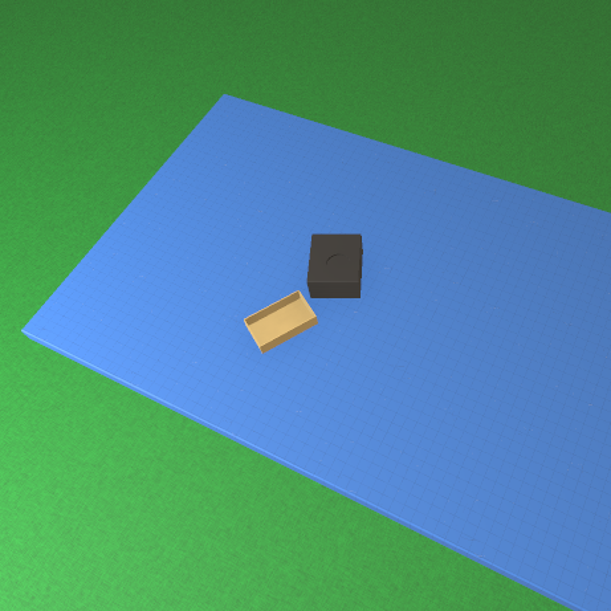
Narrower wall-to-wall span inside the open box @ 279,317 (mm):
54 millimeters
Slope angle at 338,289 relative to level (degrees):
90°
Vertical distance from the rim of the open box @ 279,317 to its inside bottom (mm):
21 millimeters
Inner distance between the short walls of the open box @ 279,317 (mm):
94 millimeters
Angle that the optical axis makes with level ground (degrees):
58°
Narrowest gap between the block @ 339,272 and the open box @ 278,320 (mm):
13 millimeters
